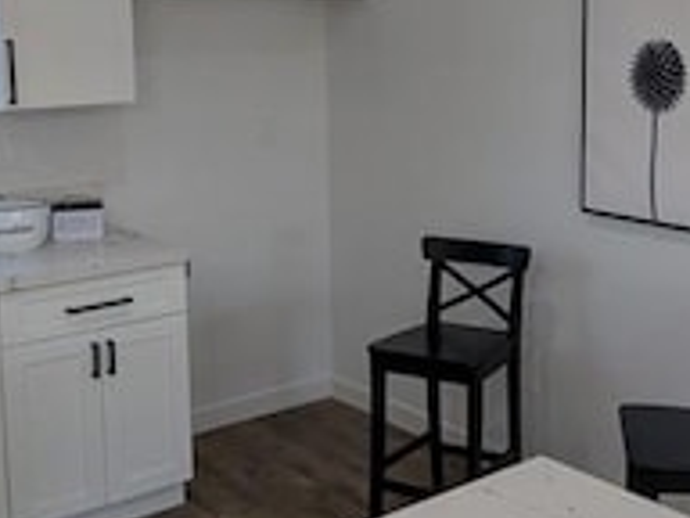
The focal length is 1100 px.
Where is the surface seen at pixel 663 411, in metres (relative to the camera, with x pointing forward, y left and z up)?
(2.77, -0.81, -0.38)

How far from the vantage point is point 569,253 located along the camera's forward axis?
11.5ft

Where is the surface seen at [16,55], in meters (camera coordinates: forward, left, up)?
(3.47, 1.01, 0.64)

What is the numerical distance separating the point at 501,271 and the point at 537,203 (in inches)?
12.1

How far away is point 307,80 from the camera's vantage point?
446 cm

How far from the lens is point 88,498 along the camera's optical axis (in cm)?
359

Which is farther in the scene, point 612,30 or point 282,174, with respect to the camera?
point 282,174

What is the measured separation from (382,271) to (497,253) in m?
0.92

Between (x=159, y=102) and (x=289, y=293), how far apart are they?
0.98 meters

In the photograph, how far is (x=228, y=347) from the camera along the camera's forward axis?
14.7 feet

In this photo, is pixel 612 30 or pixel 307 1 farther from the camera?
pixel 307 1

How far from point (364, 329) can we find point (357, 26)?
3.99ft

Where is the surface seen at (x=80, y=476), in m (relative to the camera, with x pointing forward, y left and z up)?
(3.56, 0.79, -0.65)

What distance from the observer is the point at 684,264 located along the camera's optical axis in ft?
10.2

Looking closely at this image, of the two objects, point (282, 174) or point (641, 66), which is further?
point (282, 174)

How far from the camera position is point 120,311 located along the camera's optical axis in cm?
354

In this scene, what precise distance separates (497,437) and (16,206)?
180 cm

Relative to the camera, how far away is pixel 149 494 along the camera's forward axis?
12.4 feet

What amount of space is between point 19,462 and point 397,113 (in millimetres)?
1763

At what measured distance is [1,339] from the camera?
3.32m

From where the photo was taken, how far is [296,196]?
14.9ft
